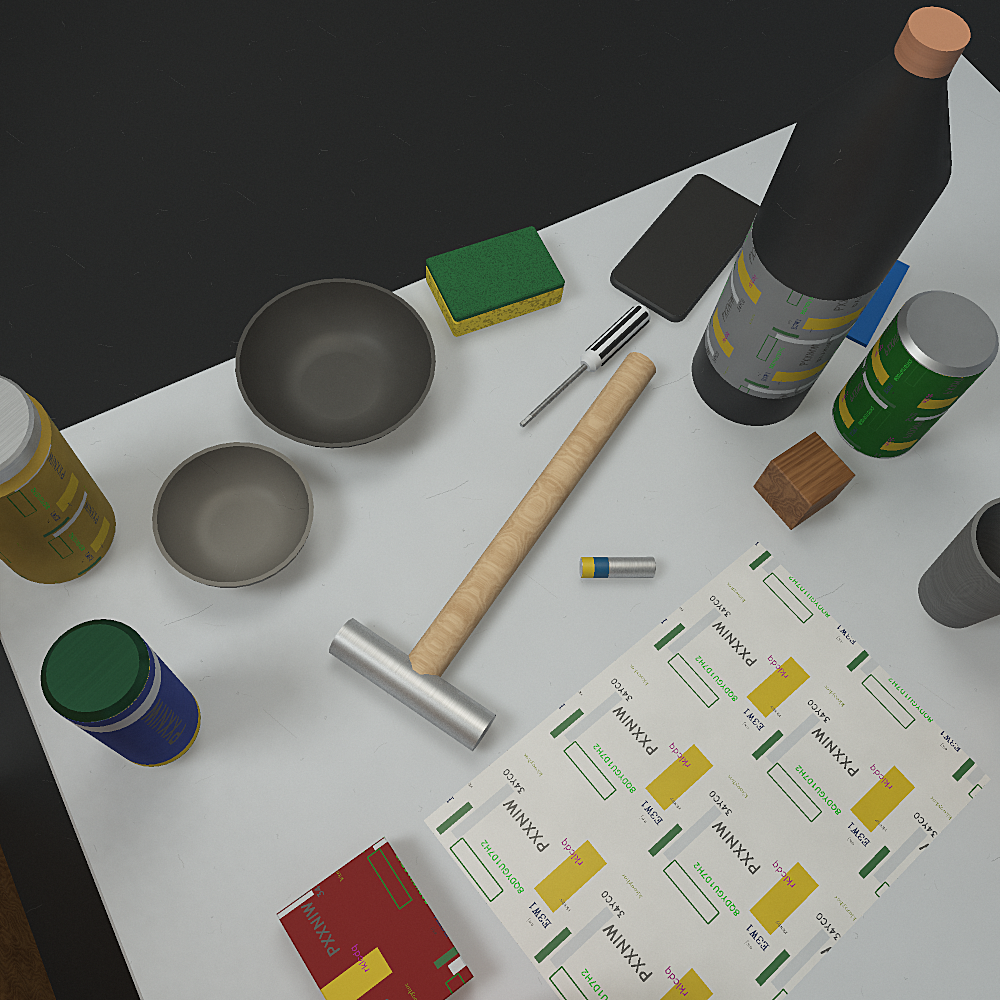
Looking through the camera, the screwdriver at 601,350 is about 0.737 m away.
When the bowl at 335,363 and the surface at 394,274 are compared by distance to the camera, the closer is the bowl at 335,363.
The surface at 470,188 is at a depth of 1.640 m.
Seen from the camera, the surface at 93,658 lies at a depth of 0.498 m.
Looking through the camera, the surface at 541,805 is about 0.613 m away.
